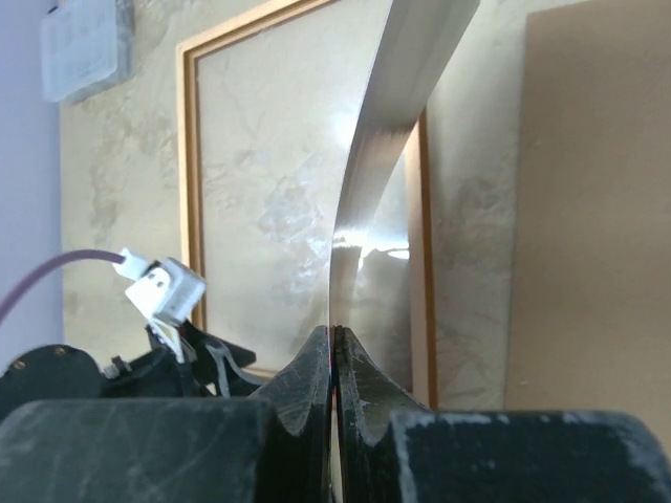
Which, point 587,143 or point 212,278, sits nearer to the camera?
point 587,143

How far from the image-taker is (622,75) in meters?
0.331

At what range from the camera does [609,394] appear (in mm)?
336

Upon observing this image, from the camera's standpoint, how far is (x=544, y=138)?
0.361 m

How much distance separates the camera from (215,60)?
58.1 centimetres

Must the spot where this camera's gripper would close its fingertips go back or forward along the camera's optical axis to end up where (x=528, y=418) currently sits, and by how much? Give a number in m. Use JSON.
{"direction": "back", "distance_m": 0.115}

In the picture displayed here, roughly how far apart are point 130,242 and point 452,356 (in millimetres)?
516

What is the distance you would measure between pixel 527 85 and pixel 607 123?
0.225ft

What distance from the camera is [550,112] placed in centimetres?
35.8

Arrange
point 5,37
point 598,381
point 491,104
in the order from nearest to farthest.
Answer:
1. point 598,381
2. point 491,104
3. point 5,37

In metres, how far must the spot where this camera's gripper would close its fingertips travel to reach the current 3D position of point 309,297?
0.351

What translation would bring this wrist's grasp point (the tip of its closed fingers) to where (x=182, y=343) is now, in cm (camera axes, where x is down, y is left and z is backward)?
(4.4, 12.0, -20.9)

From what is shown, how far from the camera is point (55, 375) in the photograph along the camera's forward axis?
10.95 inches

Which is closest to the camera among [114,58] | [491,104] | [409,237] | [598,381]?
[598,381]

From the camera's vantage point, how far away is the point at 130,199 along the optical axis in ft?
2.267

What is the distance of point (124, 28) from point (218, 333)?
46.8cm

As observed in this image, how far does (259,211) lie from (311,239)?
85 millimetres

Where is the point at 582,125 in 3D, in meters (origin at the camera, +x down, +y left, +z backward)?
(-0.097, -0.190, -0.346)

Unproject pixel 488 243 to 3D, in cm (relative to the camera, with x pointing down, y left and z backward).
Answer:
(-0.7, -13.1, -38.9)

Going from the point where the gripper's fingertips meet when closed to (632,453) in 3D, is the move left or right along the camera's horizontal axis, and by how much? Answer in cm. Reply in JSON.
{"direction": "right", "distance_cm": 2.1}

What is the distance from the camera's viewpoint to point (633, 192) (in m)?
0.328

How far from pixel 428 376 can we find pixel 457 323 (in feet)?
0.184

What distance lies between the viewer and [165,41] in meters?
0.640

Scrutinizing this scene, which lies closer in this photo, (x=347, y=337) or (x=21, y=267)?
(x=347, y=337)

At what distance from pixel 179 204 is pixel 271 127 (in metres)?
0.186

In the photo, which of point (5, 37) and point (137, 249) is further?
point (5, 37)

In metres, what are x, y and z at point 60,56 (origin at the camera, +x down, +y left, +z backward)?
(-0.311, 0.438, -0.726)
